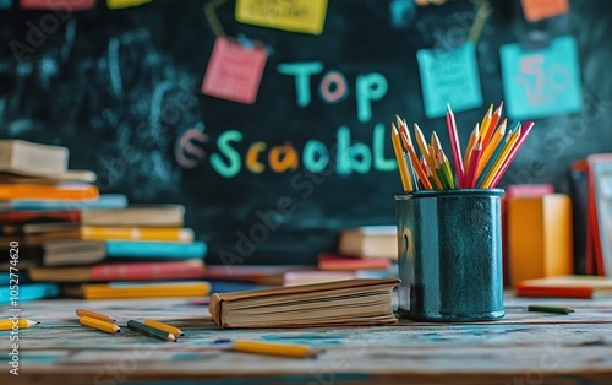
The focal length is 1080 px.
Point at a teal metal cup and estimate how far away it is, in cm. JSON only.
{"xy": [451, 255], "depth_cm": 87.8}
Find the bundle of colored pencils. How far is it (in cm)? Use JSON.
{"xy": [466, 164], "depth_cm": 89.5}
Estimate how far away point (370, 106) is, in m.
1.28
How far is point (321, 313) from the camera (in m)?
0.87
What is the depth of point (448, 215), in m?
0.88
